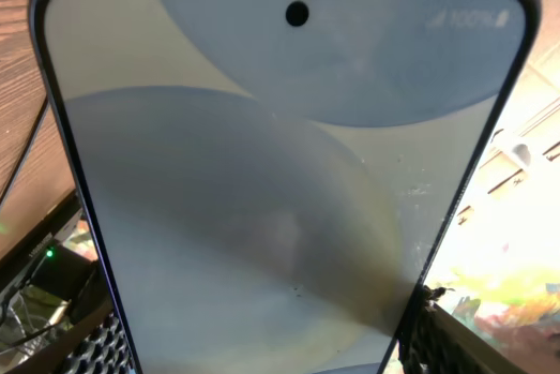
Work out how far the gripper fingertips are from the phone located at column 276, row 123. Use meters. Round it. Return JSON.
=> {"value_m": 0.06}
